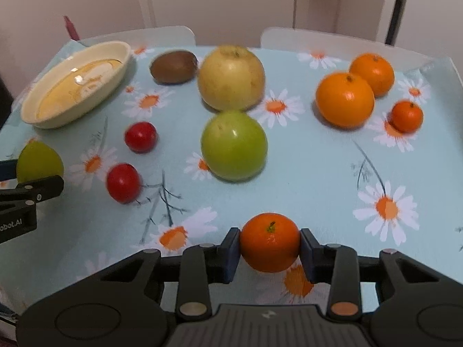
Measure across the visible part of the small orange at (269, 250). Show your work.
True size: about 3.1 cm
Endpoints: (269, 212), (269, 272)
Size in the image = 272 - 212 = 60 px
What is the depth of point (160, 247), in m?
0.18
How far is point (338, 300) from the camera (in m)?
0.06
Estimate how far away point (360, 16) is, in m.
0.49
